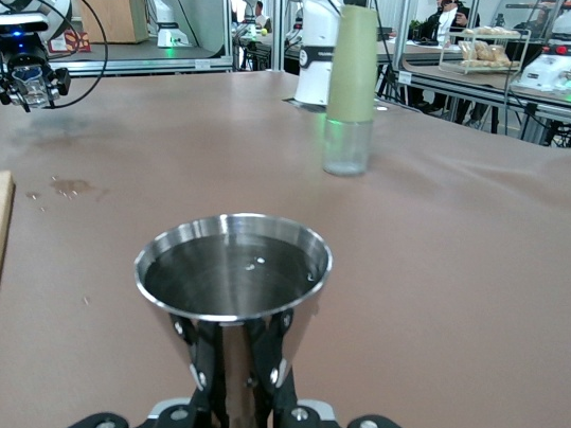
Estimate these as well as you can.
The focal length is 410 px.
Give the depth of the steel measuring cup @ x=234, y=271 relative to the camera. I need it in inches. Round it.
About 5 inches

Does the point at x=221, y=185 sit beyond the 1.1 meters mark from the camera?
Nope

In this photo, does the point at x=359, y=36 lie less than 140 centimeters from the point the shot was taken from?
Yep

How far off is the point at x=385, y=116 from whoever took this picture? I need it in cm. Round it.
About 104 centimeters

